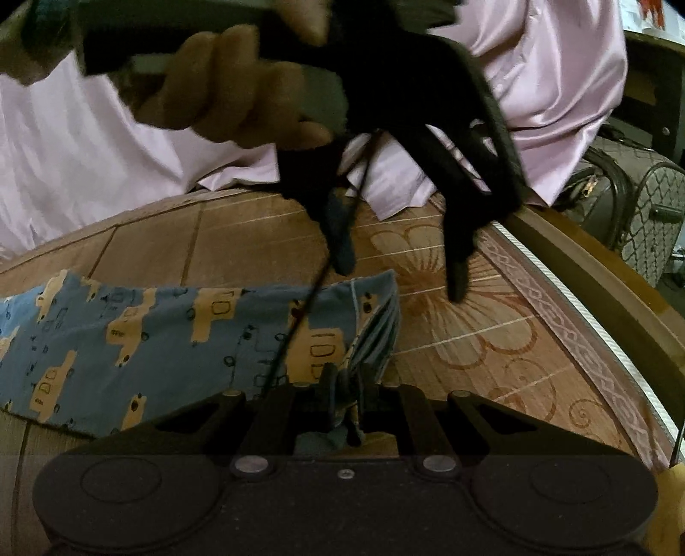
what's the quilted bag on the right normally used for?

carrying belongings

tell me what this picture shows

a gripper is pinching the end of a blue cloth with yellow animal prints on a brown patterned surface, with a hand holding another dark device above it and shiny pink fabric behind.

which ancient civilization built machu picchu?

the inca built machu picchu in the 15th century.

Work out how far the spot located at x=107, y=141 is from the camera's viewpoint. [cm] Leave out the unit.

35.7

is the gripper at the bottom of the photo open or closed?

it looks closed, with its jaws together around a bit of fabric.

